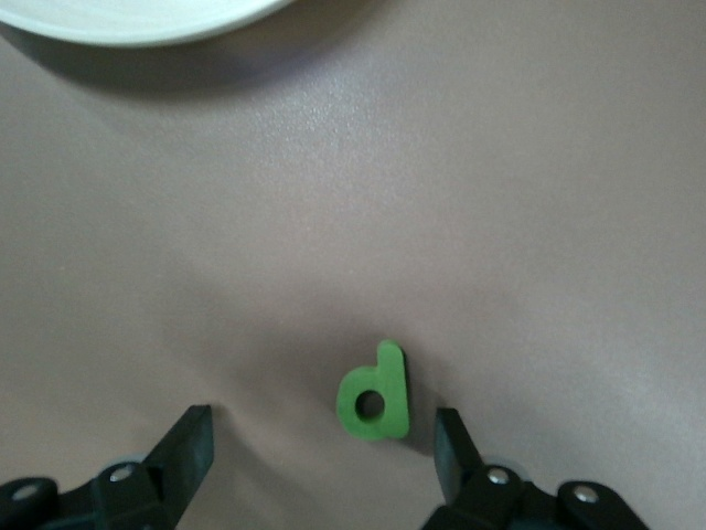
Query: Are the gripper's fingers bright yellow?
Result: No, they're black.
Query: how should u move the fingers to reach the point @ x=132, y=22 (side, height, depth)
Result: Left 6.1 cm, up 14.0 cm, back 1.2 cm.
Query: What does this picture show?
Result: A green letter-shaped piece lies on a plain pale surface between two black gripper fingers, with the edge of a round white object at the top left.
